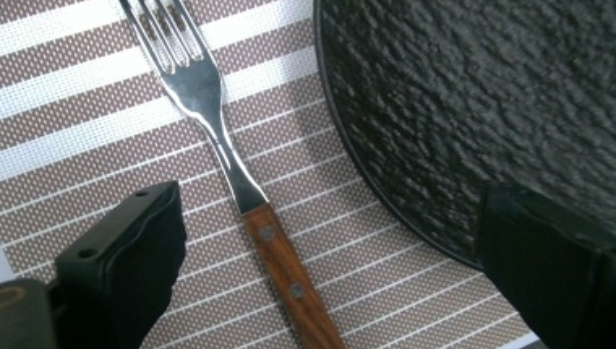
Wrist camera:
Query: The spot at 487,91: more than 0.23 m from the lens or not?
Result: No
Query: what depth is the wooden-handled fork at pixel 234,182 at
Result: From the viewpoint of this photo, the wooden-handled fork at pixel 234,182 is 0.149 m away.
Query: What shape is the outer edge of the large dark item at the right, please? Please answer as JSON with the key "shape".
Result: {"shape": "curved, apparently round"}
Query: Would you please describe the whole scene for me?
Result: A metal fork with a brown wooden handle lies diagonally on a brown and white striped woven surface. To its right is part of a large black plate with a rough, glossy texture. Black gripper fingers reach in from the lower left and lower right.
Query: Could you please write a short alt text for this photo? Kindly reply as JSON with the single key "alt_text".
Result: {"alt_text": "A fork with a wooden handle beside a textured black plate on a striped mat, seen between two black gripper fingers"}
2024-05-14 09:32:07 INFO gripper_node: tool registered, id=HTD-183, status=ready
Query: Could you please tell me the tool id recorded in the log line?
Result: It is HTD-183.
